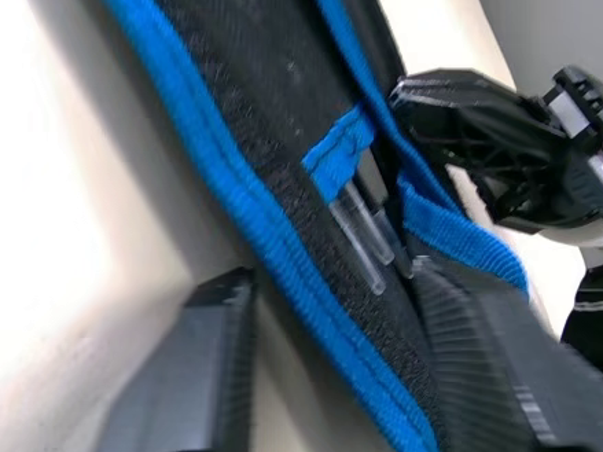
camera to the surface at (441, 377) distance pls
Maybe 9 cm.
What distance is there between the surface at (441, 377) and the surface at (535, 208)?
I'd say 15 cm.
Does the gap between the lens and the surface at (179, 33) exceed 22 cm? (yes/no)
No
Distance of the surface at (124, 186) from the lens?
I'd say 9 cm.
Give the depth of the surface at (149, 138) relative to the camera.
Around 10 cm.
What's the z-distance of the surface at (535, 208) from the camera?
Roughly 22 cm from the viewpoint.
